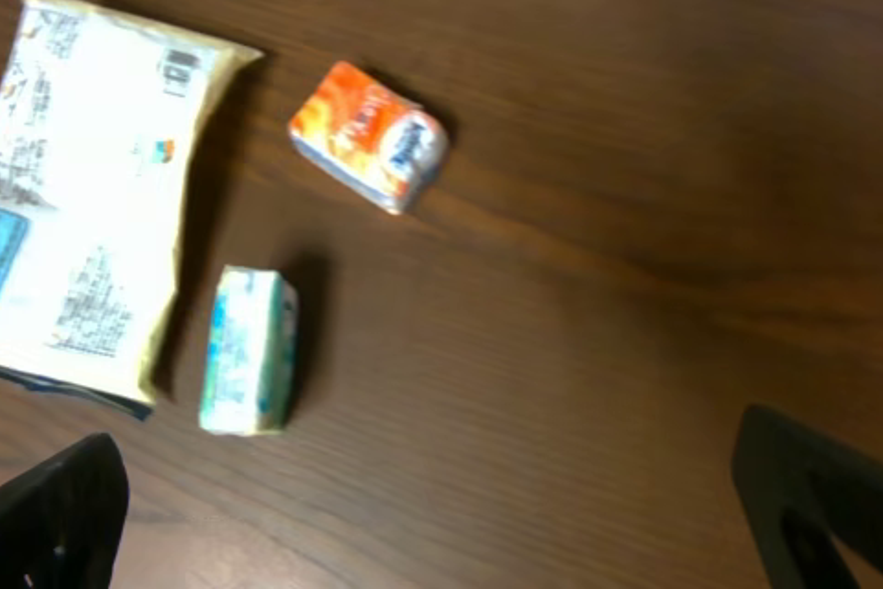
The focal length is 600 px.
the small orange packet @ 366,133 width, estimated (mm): 52
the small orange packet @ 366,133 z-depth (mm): 303
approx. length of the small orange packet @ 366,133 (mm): 76
